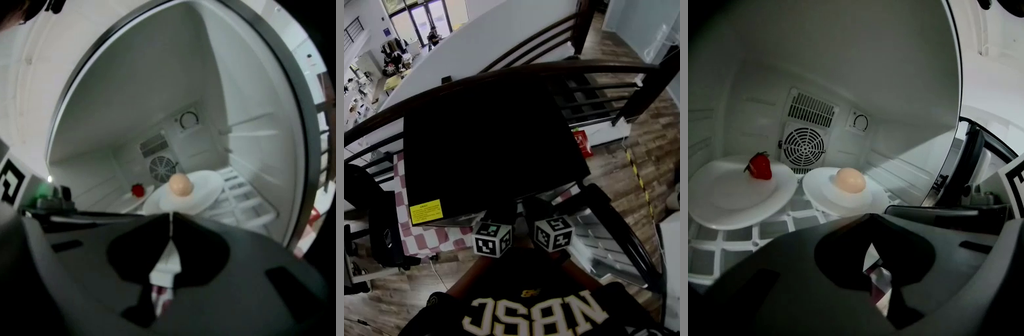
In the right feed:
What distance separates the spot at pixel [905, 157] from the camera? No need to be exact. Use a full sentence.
As far as I can tell, the spot at pixel [905, 157] is 20 centimetres from the camera.
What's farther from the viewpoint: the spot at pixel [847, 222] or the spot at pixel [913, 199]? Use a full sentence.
Of the spot at pixel [847, 222] and the spot at pixel [913, 199], the one farther from the camera is the spot at pixel [913, 199].
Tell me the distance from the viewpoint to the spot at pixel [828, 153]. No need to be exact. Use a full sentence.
The camera sees the spot at pixel [828, 153] at a depth of 24 centimetres.
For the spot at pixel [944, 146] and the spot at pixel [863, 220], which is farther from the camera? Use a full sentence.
Of the spot at pixel [944, 146] and the spot at pixel [863, 220], the one sitting further away is the spot at pixel [944, 146].
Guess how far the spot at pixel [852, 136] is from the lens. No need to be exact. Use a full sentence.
In camera coordinates, the spot at pixel [852, 136] has a depth of 25 centimetres.
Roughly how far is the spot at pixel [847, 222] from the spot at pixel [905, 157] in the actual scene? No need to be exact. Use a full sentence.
distance from the spot at pixel [847, 222] to the spot at pixel [905, 157] is roughly 19 centimetres
